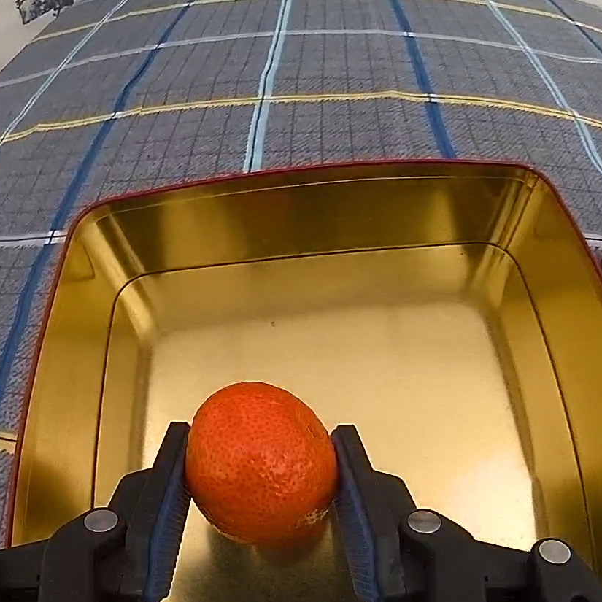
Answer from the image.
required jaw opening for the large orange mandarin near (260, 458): 35 mm.
